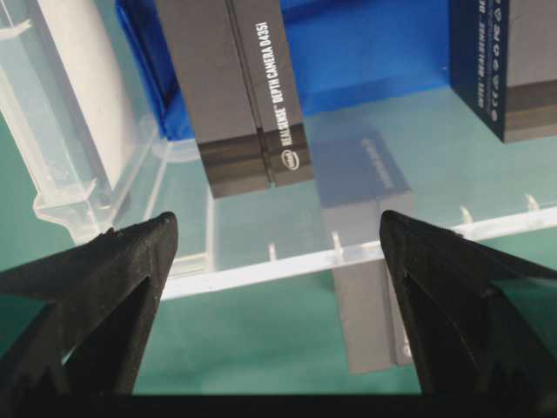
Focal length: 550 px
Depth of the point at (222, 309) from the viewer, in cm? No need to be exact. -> 47
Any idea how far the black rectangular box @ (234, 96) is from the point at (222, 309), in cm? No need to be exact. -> 25
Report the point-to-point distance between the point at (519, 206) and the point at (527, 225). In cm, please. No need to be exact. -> 1
